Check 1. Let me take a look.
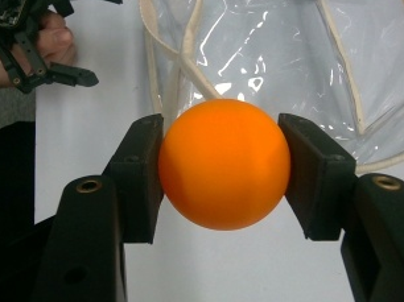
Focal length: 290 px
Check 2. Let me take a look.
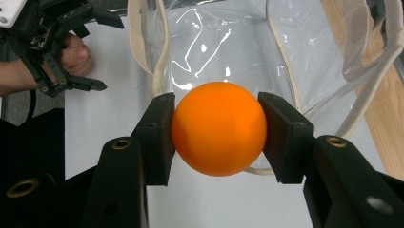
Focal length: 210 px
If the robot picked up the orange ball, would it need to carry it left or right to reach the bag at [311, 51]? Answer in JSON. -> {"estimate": "right"}
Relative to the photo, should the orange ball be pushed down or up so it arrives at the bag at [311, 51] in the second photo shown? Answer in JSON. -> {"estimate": "up"}
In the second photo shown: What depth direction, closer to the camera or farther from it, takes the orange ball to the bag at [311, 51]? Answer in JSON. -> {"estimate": "farther"}
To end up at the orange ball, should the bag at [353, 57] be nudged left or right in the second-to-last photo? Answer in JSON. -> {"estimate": "left"}
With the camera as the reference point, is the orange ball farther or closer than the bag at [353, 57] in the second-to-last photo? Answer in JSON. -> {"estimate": "closer"}
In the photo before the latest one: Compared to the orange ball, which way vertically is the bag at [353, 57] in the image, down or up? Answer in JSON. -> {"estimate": "up"}
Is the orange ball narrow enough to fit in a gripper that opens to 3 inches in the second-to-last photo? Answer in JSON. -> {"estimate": true}
